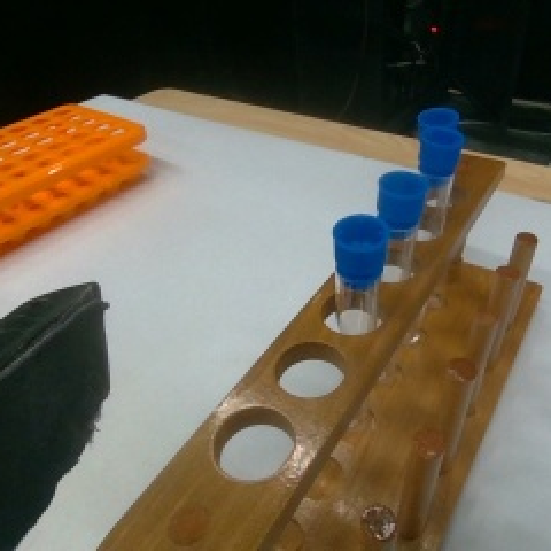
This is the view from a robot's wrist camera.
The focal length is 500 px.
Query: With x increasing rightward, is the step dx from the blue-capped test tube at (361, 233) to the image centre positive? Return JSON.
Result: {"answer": "no"}
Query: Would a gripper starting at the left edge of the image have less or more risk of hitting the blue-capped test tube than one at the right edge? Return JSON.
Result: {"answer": "less"}
